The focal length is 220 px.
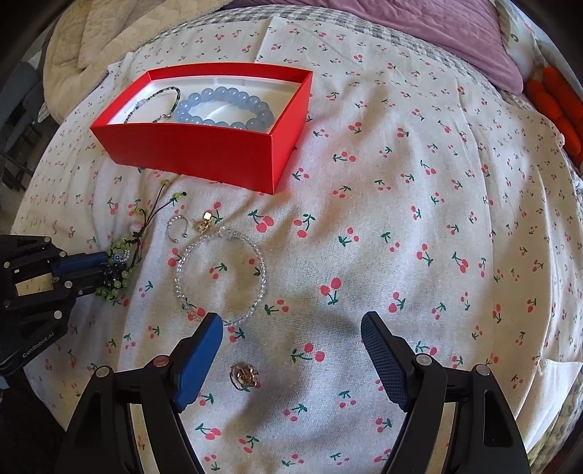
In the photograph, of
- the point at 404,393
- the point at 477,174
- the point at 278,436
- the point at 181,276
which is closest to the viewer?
the point at 404,393

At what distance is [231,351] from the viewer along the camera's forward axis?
0.12 m

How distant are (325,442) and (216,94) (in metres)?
0.26

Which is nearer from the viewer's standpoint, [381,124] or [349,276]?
[349,276]

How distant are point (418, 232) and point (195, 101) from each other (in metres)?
0.20

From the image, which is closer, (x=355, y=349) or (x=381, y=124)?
(x=355, y=349)

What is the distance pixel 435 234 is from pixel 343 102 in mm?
150

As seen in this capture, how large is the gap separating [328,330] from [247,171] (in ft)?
0.36

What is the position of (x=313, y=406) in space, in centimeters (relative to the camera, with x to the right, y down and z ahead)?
(1.3, 8.9, 11.1)

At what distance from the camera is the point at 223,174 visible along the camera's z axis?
5.67 inches

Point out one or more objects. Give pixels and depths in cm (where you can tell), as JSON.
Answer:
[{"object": "silver ring", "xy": [177, 227]}, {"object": "purple blanket", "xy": [455, 32]}, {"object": "gold earring", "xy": [245, 375], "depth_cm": 11.9}, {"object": "cherry-print sheet", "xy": [400, 237], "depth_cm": 14.1}, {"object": "blue bead bracelet", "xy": [222, 108]}, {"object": "clear bead bracelet", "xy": [222, 274]}]

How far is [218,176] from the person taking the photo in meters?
0.15

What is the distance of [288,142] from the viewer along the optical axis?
0.14 m

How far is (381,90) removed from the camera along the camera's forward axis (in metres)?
0.18

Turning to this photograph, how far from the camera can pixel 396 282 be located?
0.442 feet

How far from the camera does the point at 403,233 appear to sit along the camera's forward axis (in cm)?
14.2

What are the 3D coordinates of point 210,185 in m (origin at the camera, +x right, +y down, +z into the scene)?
(-0.061, -0.052, 0.153)

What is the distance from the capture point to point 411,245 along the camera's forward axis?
0.14 metres
